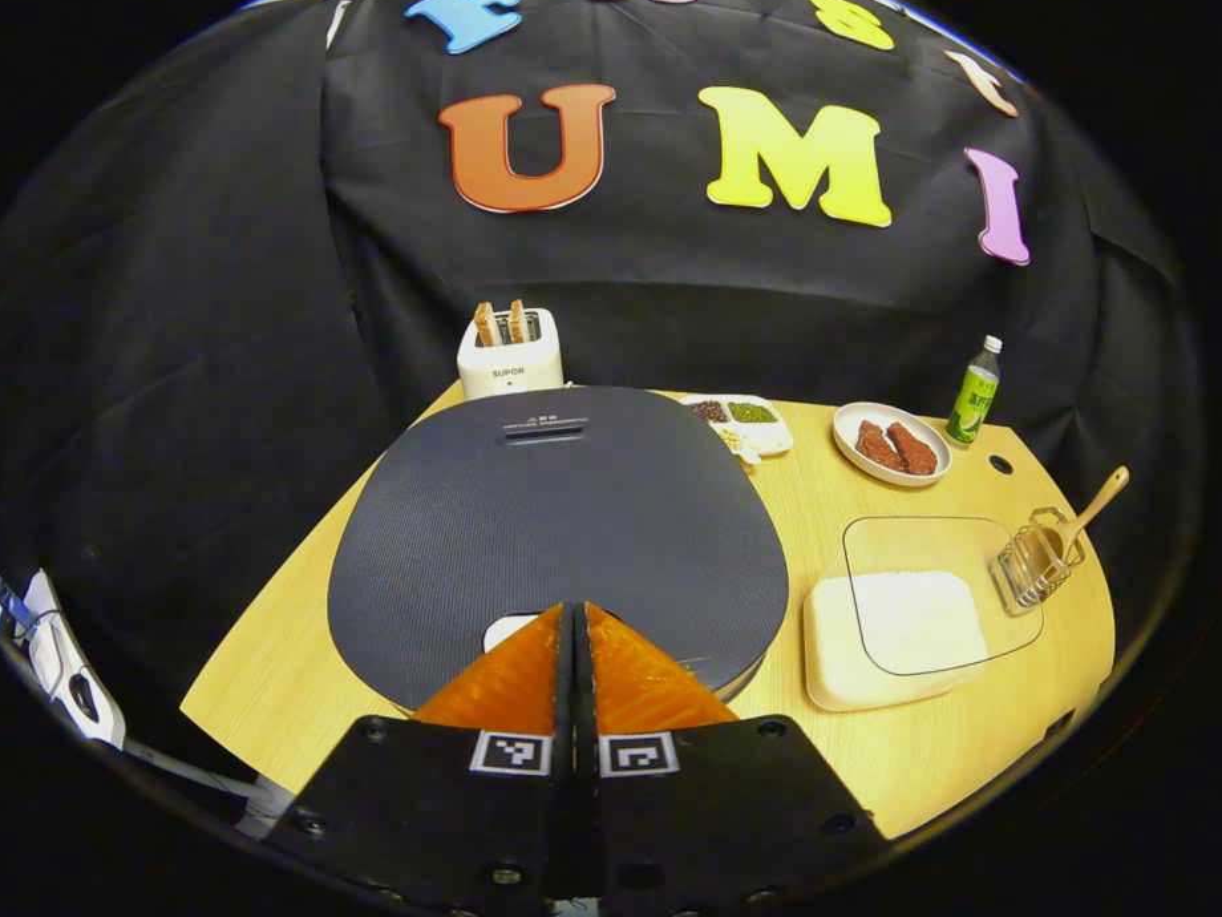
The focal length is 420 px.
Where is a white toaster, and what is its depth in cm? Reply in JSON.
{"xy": [510, 352], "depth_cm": 46.1}
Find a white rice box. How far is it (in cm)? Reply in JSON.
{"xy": [889, 631], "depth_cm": 23.5}
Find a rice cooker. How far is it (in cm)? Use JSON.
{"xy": [559, 532], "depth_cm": 17.7}
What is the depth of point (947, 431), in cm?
51.8
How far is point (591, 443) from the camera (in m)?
0.224
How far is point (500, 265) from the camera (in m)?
0.667
